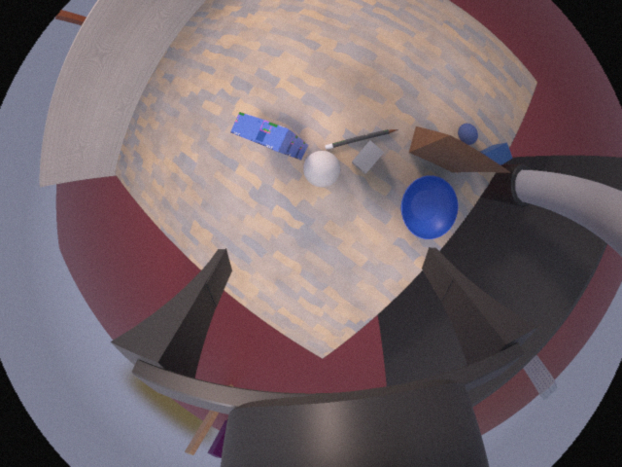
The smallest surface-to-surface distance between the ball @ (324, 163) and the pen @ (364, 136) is 1.3cm.
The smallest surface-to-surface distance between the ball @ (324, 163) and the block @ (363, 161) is 2.0cm.
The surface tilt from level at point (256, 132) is 0°.
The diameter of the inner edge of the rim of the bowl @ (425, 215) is 10.4cm.
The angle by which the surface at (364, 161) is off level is 0°.
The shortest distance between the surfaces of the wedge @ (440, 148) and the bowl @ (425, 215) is 2.5cm.
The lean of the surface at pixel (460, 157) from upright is 0°.
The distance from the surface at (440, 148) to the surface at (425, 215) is 14.8cm.
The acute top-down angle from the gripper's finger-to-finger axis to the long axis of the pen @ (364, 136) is 16°.
